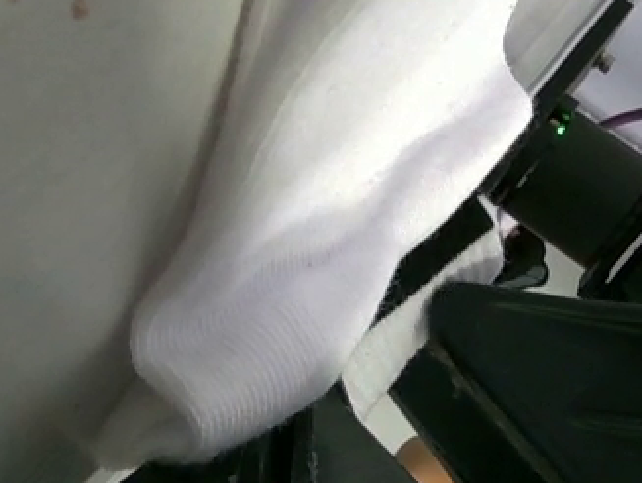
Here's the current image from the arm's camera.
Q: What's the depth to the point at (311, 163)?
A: About 9.9 cm
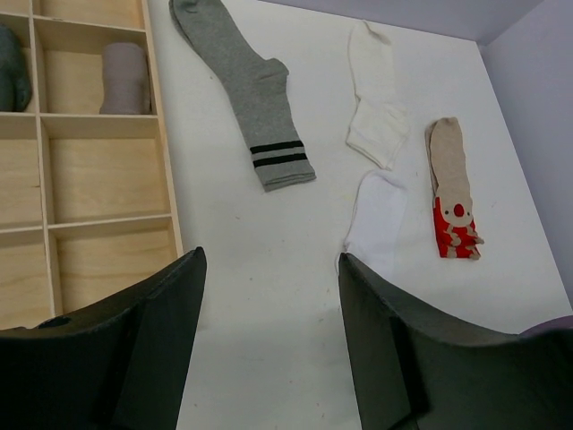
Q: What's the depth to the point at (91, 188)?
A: About 36.9 cm
